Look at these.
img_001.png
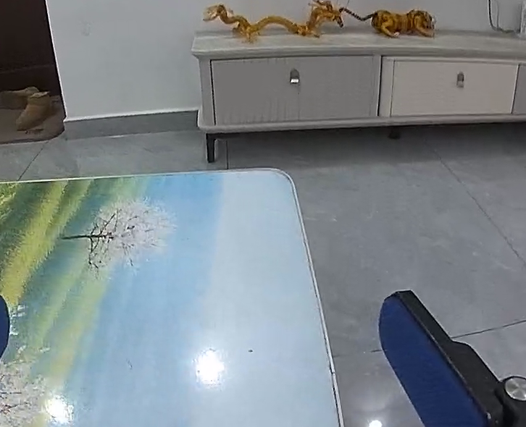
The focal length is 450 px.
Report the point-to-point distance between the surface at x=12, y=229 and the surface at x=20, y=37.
210.2 cm.
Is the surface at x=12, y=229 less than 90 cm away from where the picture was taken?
Yes.
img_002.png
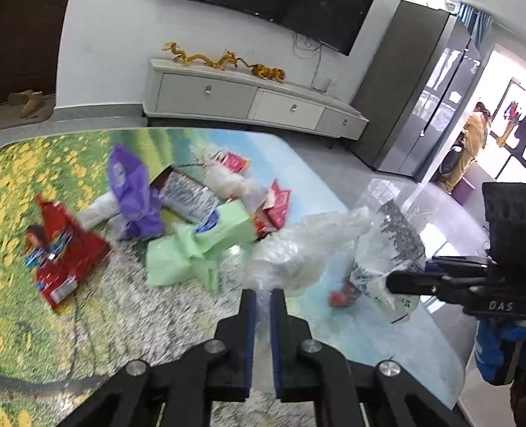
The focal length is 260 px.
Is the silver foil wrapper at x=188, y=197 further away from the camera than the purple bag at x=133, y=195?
Yes.
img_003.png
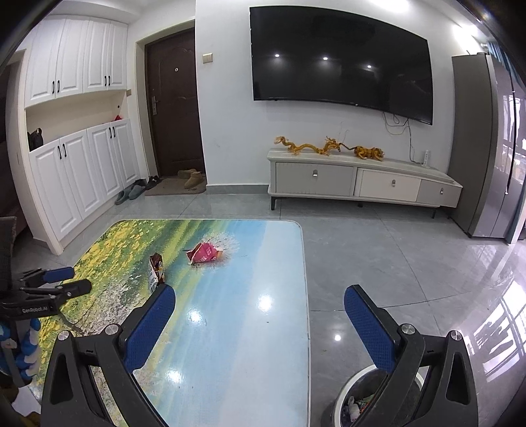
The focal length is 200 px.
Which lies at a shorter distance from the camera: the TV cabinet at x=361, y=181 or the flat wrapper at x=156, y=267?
The flat wrapper.
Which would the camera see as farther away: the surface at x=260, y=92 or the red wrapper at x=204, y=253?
The surface at x=260, y=92.
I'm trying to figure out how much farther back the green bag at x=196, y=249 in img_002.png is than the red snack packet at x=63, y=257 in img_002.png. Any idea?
6.0 cm.
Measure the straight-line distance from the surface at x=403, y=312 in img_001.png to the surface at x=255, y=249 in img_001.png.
32.5 cm.
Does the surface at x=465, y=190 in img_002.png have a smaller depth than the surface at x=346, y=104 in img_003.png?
No.
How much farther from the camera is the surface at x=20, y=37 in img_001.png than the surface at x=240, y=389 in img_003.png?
183.2 cm.
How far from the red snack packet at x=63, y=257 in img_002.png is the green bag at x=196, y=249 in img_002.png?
11.7 cm.
